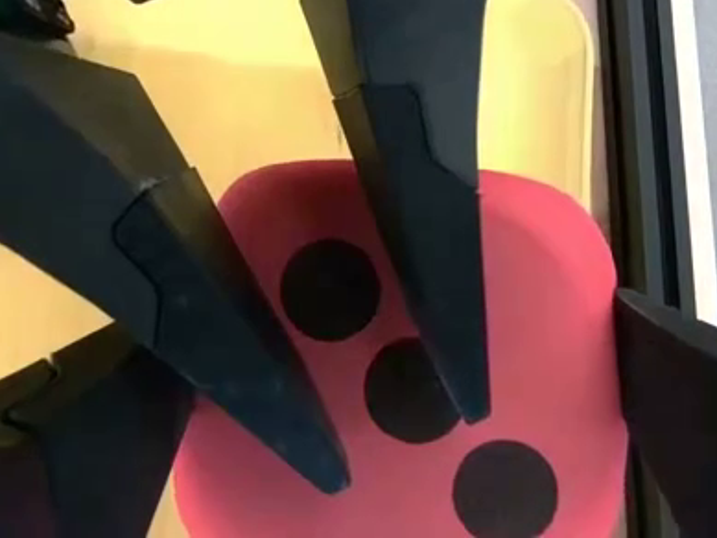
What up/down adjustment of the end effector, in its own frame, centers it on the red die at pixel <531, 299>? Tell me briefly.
Estimate: 0.8 centimetres up.
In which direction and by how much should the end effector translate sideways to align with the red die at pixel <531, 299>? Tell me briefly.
For the red die at pixel <531, 299>: 1.9 centimetres to the right.
